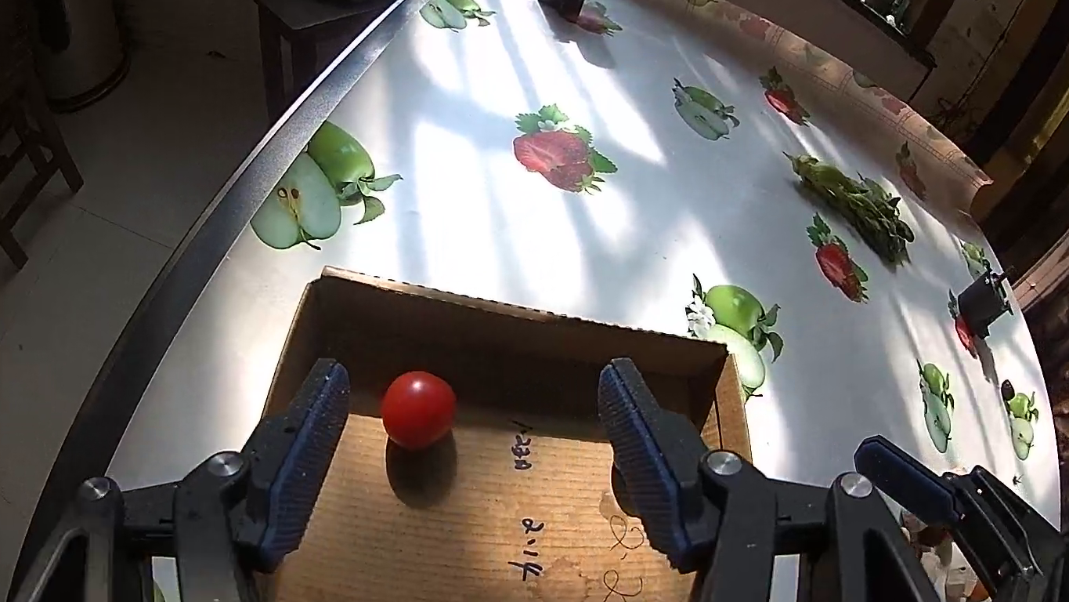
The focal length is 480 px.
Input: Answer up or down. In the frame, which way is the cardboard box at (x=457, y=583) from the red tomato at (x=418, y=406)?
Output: down
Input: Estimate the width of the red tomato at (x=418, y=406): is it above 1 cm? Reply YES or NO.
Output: YES
